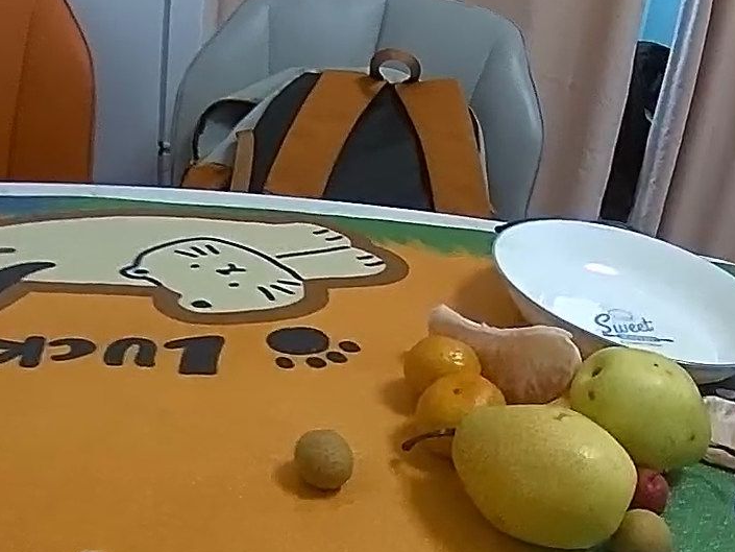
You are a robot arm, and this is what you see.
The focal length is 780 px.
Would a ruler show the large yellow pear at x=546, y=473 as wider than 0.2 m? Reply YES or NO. NO
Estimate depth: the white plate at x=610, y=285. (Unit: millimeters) 567 mm
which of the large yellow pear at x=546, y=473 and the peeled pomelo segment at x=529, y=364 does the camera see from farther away The peeled pomelo segment
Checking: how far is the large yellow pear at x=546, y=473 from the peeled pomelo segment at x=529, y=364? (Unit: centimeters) 10.1 cm
